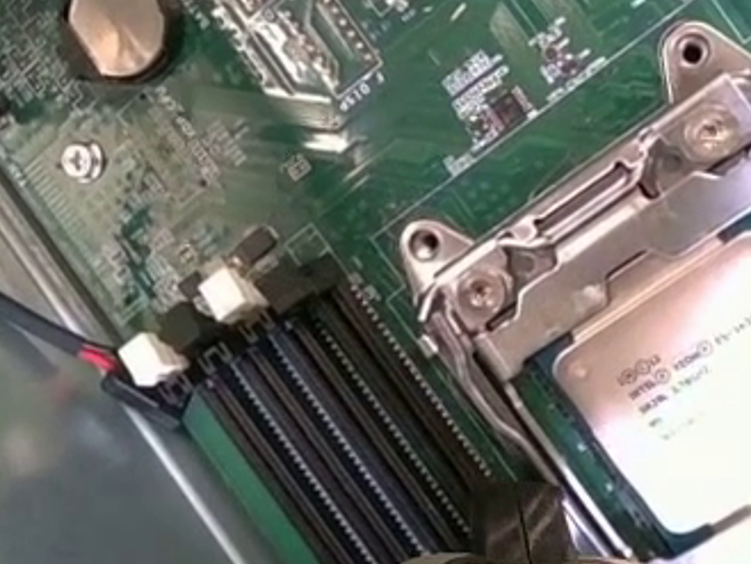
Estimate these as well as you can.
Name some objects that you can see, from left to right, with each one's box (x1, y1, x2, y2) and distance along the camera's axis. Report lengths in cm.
1. black memory slot: [267, 320, 452, 557]; 16.8 cm
2. black memory slot: [304, 315, 468, 550]; 16.8 cm
3. black memory slot: [313, 283, 493, 514]; 16.6 cm

